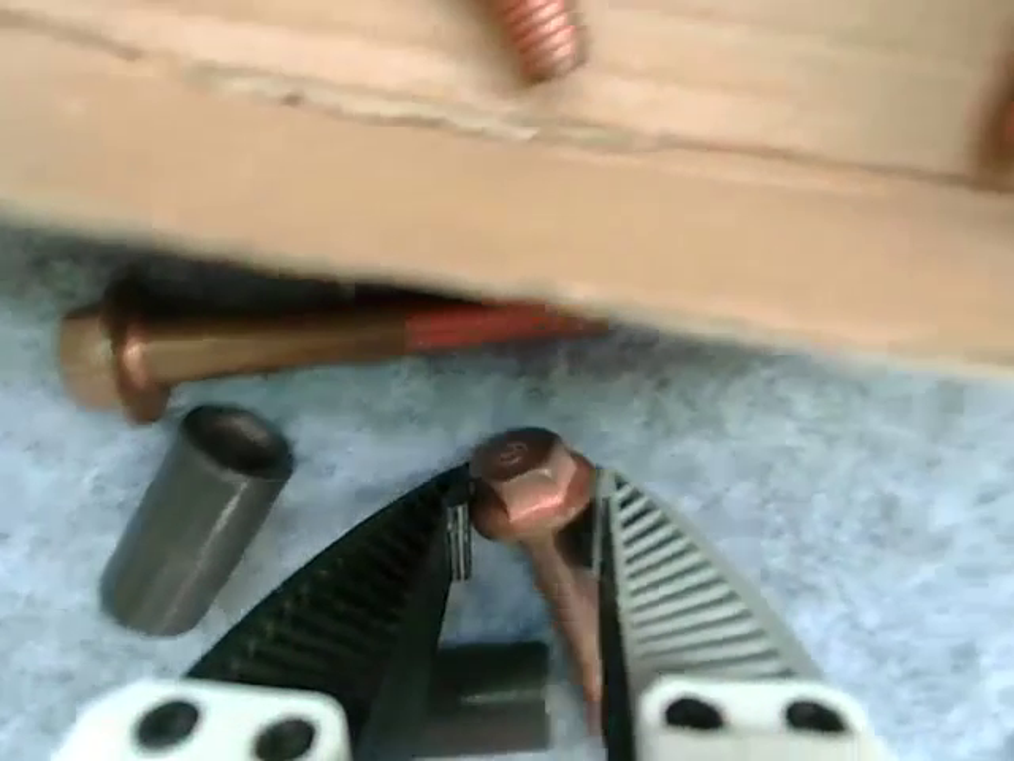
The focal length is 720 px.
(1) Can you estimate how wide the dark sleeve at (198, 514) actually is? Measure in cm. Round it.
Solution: 2 cm
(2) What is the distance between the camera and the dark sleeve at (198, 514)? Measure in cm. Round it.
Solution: 11 cm
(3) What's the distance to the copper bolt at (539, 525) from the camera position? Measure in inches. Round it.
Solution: 4 in
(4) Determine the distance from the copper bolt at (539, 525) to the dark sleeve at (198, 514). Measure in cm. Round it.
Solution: 5 cm
